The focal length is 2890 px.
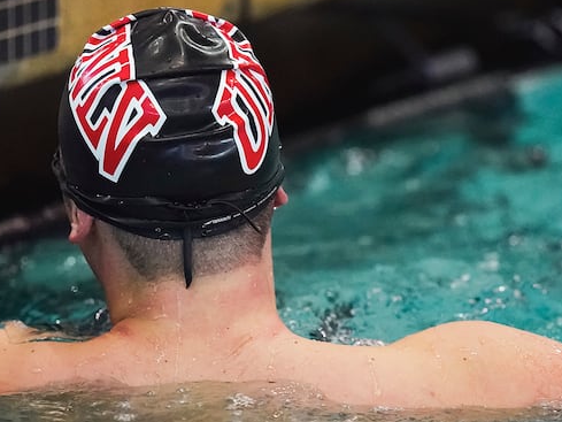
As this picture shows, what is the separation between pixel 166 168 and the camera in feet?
18.6

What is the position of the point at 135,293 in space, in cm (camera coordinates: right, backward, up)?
(-29, -581, -17)

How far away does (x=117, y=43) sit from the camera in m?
5.85

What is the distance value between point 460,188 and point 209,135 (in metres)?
4.96

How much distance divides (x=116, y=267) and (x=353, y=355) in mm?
523

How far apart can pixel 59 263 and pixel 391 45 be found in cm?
336

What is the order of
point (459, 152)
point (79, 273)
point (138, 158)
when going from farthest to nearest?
point (459, 152), point (79, 273), point (138, 158)

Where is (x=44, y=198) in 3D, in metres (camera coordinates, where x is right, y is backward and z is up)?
(-0.85, -10.33, 0.05)

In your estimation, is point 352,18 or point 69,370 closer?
point 69,370

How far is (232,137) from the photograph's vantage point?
18.7 feet

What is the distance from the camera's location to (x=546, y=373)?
598 centimetres

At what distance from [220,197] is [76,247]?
371 centimetres

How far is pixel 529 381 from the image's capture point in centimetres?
594

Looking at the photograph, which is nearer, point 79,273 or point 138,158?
point 138,158

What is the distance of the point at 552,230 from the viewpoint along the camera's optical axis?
381 inches

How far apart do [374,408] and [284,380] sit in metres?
0.19

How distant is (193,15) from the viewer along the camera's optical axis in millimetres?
6034

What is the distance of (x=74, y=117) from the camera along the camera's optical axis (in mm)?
5763

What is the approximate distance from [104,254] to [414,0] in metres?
6.31

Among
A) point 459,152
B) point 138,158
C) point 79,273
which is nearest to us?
point 138,158

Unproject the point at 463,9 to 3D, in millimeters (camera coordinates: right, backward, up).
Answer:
(803, -12659, 884)

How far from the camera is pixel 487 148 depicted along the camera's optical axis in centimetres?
1132

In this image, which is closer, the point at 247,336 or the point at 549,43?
the point at 247,336
